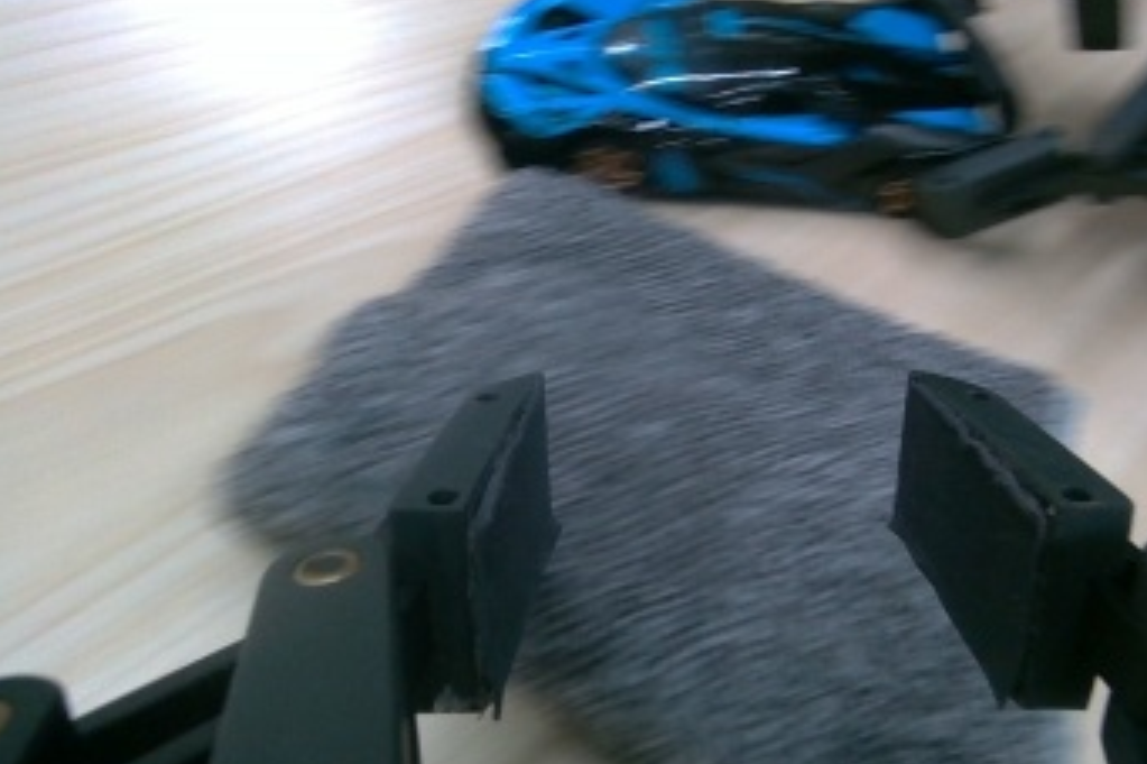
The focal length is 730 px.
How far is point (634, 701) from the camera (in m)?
0.13
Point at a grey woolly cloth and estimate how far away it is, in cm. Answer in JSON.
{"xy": [741, 644], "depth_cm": 13.6}
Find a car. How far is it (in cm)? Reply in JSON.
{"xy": [677, 92], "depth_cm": 18.7}
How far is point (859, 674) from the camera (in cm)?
13.0
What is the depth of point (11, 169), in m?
0.16
